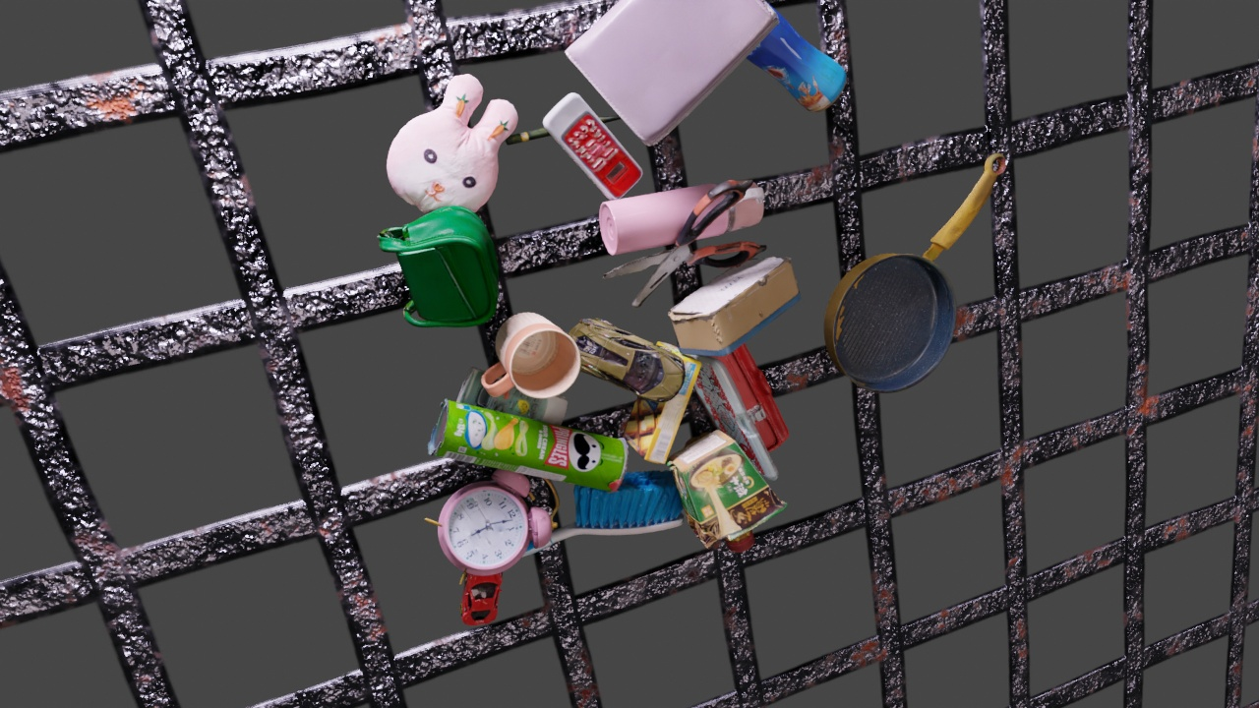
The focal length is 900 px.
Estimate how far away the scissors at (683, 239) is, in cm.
109.5
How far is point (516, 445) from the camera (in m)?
1.066
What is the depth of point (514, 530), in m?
1.153
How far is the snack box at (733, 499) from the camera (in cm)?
113.8
